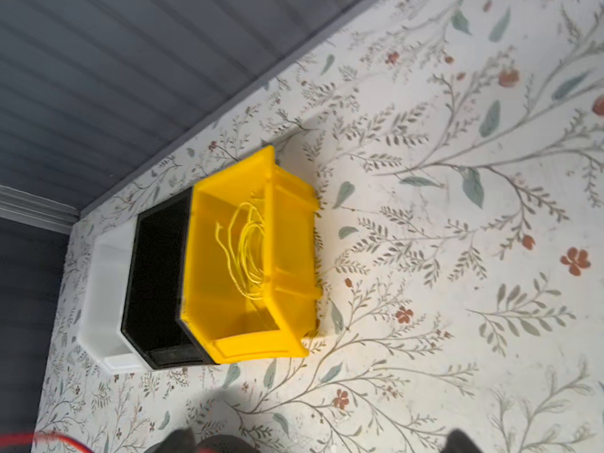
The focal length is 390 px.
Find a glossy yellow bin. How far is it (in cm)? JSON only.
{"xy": [278, 318], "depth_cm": 32.3}
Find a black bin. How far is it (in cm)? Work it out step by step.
Pixel: (161, 337)
Edge pixels: (150, 208), (170, 367)
Size in the image = √((170 − 150)² + (367 − 208)²) = 160 px
Real size ≈ 18.1 cm
Depth = focal length × real size ÷ size in the image = 390 × 18.1 ÷ 160 = 44.1 cm
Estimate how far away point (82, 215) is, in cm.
89.6
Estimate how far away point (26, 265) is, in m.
0.820
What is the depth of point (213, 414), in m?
0.433
